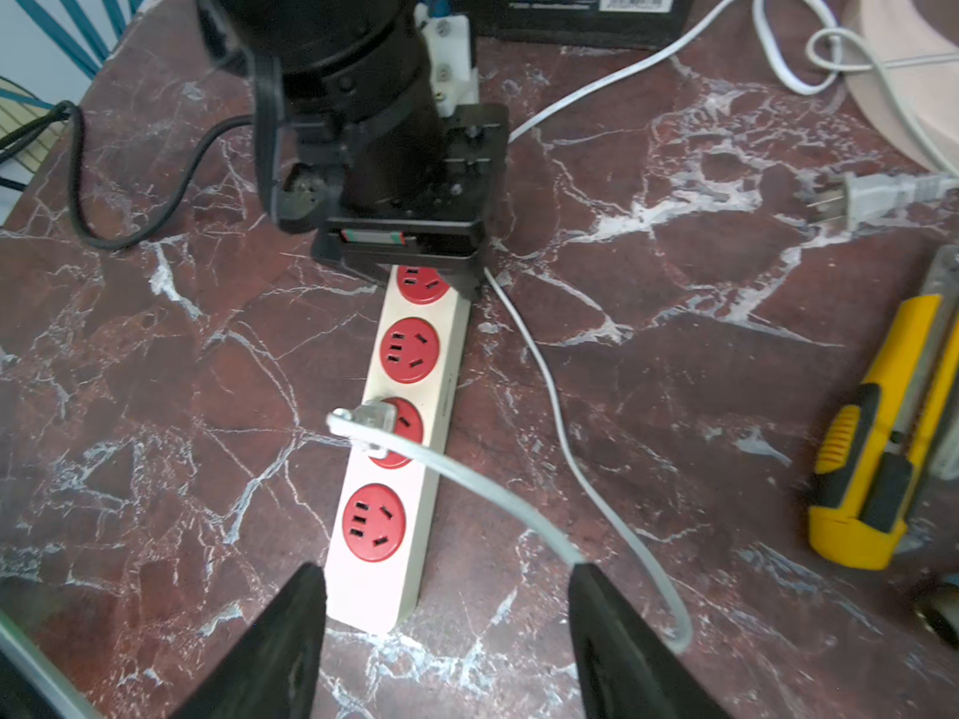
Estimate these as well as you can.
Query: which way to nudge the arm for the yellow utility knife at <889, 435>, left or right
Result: From the hand's current position, the yellow utility knife at <889, 435> is to the right.
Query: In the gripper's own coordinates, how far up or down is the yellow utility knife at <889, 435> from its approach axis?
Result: The up/down move of the end effector in its own frame that lines it up with the yellow utility knife at <889, 435> is 2.6 cm down.
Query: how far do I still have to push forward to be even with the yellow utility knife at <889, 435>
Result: The fingertips would draw level with the yellow utility knife at <889, 435> after a forward move of 9.0 cm.
